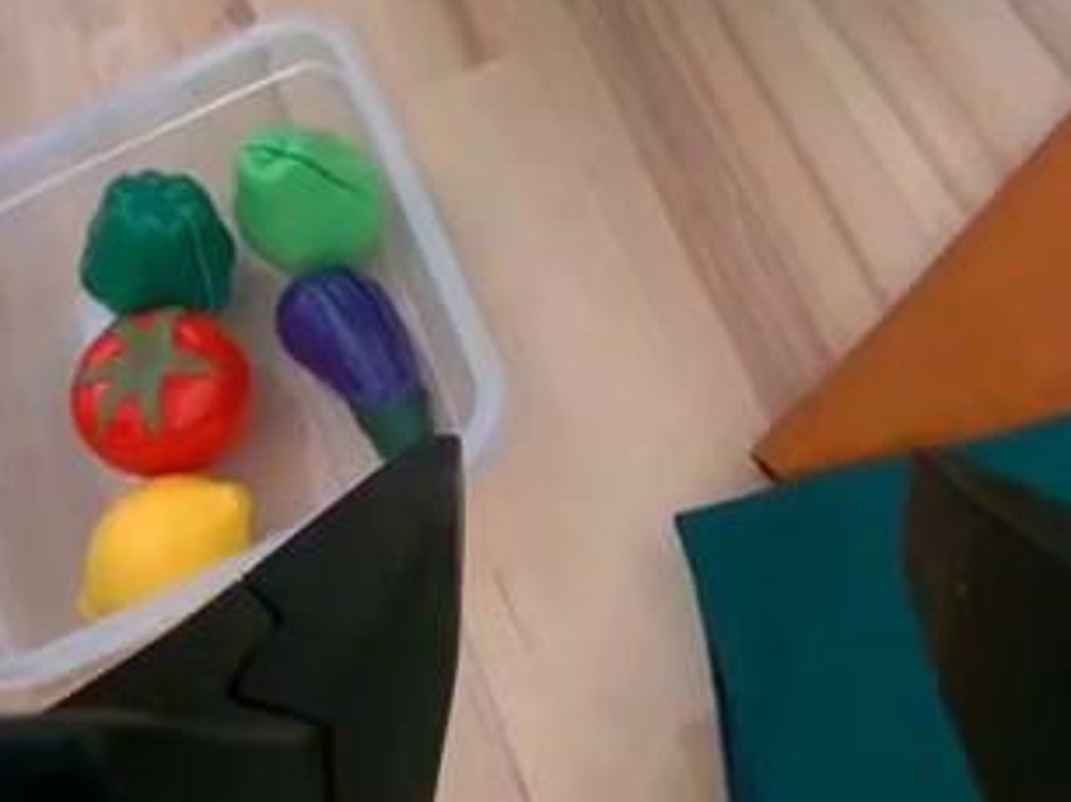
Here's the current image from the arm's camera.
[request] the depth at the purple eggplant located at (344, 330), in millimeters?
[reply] 357 millimeters
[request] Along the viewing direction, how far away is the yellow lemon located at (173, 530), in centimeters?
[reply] 33.3 centimeters
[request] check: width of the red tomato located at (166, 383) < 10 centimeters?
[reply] yes
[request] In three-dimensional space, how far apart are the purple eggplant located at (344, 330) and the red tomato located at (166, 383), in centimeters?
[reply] 5.5 centimeters
